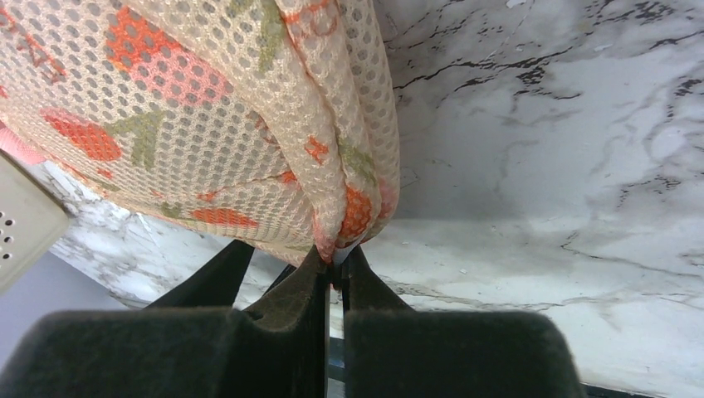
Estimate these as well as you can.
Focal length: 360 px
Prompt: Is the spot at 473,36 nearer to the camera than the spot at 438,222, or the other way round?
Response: the spot at 473,36

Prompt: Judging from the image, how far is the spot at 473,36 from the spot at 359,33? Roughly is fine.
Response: 1 inch

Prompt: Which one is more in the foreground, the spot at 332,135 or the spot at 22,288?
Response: the spot at 332,135

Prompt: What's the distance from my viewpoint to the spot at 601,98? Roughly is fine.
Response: 3 inches

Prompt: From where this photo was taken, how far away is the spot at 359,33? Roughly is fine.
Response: 3 inches

